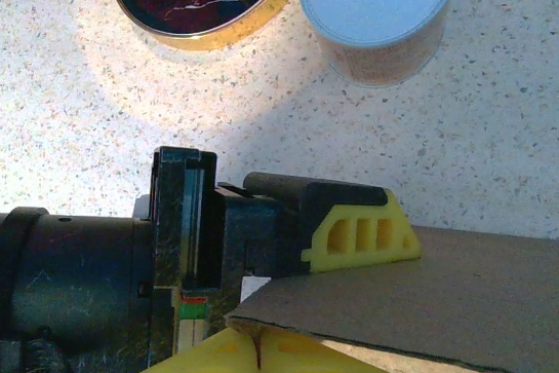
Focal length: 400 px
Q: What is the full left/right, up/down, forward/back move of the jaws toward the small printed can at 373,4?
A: 5.5 centimetres to the right / 7.1 centimetres up / 14.5 centimetres forward
